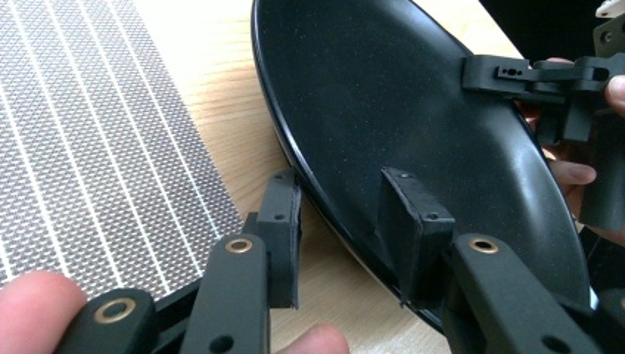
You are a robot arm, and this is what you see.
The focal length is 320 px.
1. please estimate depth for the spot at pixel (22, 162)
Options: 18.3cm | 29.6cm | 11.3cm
11.3cm
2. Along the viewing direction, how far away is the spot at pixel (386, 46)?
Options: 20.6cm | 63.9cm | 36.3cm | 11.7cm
20.6cm
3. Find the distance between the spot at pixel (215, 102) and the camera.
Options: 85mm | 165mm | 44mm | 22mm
165mm
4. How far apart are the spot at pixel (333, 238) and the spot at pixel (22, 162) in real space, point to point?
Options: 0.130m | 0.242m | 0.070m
0.130m
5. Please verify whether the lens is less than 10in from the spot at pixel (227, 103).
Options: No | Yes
Yes
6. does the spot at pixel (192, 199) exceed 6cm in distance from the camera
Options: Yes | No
Yes
